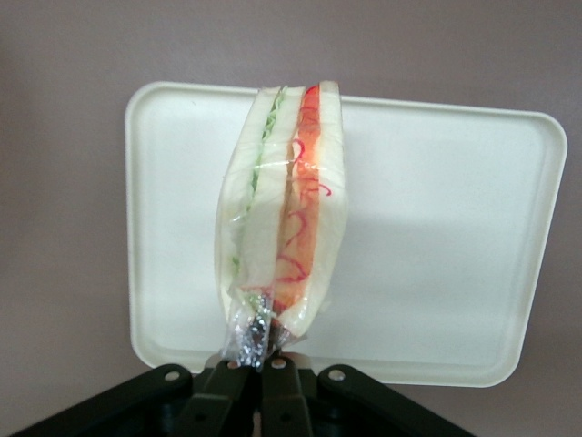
**Find how much deeper pixel (230, 110) is than the sandwich at (283, 208) in this image. [centimetres] Leave out the unit.**
16.4

**Give the 3D distance separating the sandwich at (283, 208) and the tray at (436, 237). [centimetres] Leave out the unit.**
23.4

**What distance is pixel (205, 303) from the camera at, in centimetres? Leave out the unit.**
33.9

**How far away does the tray at (436, 237) sit from the point where this was shot, in centimetres? Leave out the unit.**
32.7

